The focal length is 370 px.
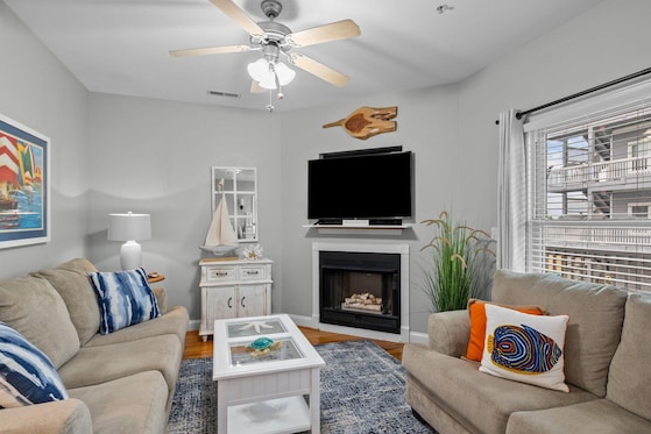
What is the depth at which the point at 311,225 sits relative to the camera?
4294 mm

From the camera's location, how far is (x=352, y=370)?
3.06 meters

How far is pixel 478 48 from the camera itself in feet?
9.49

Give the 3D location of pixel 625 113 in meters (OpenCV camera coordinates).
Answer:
(1.78, -0.61, 2.18)

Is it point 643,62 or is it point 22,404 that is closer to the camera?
point 22,404

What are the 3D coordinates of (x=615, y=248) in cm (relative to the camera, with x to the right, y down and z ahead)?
(177, 19, 224)

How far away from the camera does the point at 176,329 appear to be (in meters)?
2.65

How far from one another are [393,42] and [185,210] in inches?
111

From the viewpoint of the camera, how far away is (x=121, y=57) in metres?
3.05

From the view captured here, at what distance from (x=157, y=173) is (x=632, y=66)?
4153 millimetres

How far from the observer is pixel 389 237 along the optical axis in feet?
13.0

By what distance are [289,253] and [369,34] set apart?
2.65m

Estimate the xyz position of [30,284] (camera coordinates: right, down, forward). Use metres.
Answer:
(-1.63, 0.37, 2.05)

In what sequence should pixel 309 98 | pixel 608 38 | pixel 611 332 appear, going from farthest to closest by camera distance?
pixel 309 98 > pixel 608 38 > pixel 611 332

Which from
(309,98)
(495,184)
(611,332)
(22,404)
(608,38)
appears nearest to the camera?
(22,404)

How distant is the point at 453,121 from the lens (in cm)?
366

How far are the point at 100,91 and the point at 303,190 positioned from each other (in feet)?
7.77

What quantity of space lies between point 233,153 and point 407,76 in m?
2.14

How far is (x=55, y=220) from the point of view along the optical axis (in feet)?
10.0

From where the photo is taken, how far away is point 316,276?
169 inches

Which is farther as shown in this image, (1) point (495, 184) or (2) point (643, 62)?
(1) point (495, 184)

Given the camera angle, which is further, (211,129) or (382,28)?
(211,129)

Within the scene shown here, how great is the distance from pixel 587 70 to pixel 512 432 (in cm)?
223
